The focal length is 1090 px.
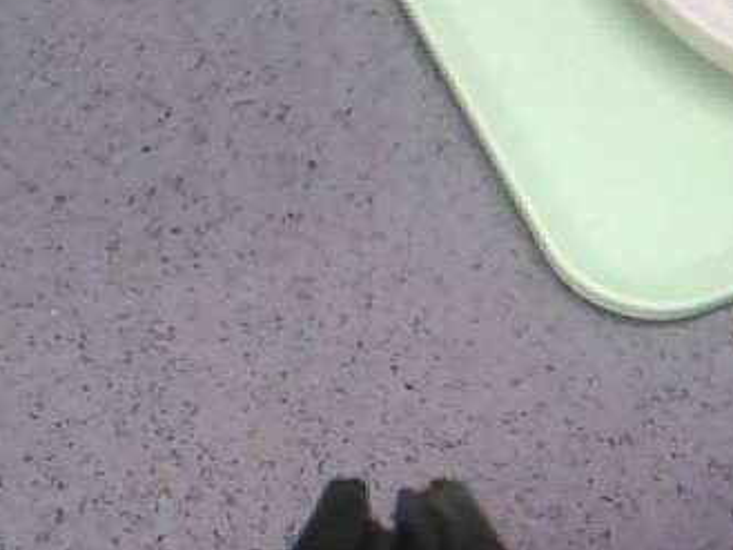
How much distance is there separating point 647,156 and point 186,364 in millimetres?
161

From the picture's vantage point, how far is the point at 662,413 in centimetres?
30.4

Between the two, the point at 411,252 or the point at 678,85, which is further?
the point at 678,85

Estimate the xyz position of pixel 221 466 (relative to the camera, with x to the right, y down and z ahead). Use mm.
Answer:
(-39, 52, 296)

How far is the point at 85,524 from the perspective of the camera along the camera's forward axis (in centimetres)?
28.7

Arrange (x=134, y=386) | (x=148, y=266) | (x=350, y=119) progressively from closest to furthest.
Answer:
1. (x=134, y=386)
2. (x=148, y=266)
3. (x=350, y=119)

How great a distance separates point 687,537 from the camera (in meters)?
0.28

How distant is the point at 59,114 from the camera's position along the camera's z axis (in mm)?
365

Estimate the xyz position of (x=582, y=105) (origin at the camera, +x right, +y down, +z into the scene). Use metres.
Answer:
(0.072, -0.057, 0.365)

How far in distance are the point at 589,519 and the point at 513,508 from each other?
0.066 feet

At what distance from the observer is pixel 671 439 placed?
30.0cm

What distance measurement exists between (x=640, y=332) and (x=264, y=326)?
0.11 metres

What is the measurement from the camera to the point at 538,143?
35.6cm

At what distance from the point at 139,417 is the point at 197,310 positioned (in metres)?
0.04

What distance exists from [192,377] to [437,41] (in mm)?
146

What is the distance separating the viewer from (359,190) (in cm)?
34.8

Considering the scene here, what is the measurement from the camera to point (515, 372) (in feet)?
1.02

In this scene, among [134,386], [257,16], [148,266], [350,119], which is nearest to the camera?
[134,386]

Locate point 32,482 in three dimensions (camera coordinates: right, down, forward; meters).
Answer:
(-0.089, 0.055, 0.294)

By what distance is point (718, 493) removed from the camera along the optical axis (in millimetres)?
291

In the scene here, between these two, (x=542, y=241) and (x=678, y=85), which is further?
(x=678, y=85)

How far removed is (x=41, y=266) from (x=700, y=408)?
0.649ft

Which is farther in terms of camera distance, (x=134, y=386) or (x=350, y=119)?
(x=350, y=119)
